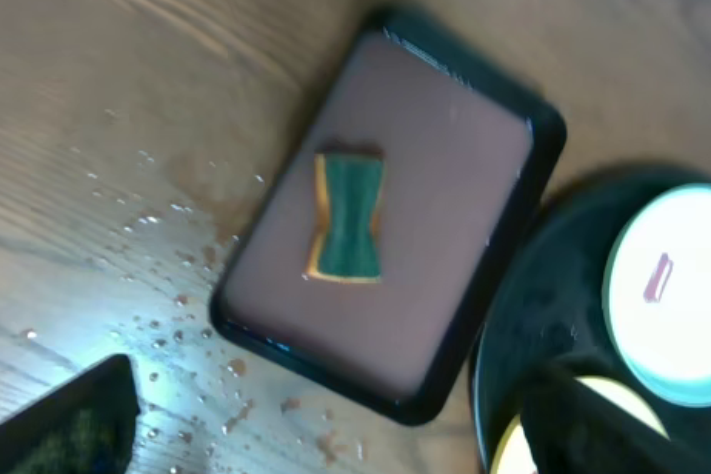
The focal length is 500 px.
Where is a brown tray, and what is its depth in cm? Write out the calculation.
Position in the image: (450, 159)
Endpoints: (288, 159), (507, 264)
Span in pixels = √((507 - 288)² + (264 - 159)²) = 243 px
Physical span ≈ 19.7 cm
Distance from the camera = focal length × physical span / span in pixels = 500 × 19.7 / 243 = 40.5 cm
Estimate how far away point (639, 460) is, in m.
0.060
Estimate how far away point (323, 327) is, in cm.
38.4
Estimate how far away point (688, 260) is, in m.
0.443
